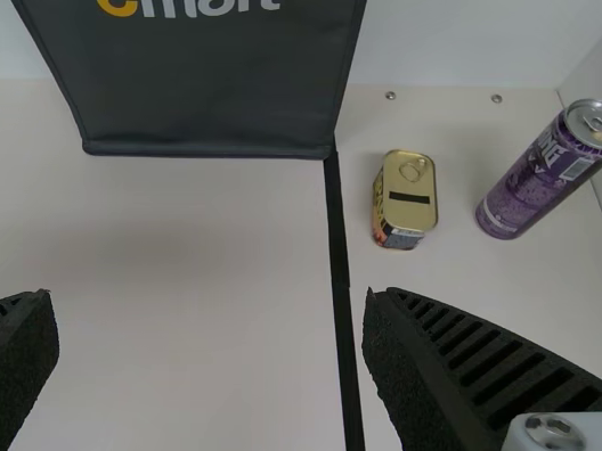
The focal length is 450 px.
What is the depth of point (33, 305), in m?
0.10
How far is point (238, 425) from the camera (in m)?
0.41
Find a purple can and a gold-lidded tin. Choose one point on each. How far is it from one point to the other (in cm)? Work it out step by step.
Purple can: pixel (567, 154), depth ≈ 37.4 cm
Gold-lidded tin: pixel (405, 187), depth ≈ 46.7 cm
Difference across the image ≈ 10.4 cm
Depth difference = 46.7 - 37.4 = 9.3 cm
Distance = sqrt(difference across the image^2 + depth difference^2) = sqrt(10.4^2 + 9.3^2) = 14.0 cm
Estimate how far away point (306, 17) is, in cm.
37.7
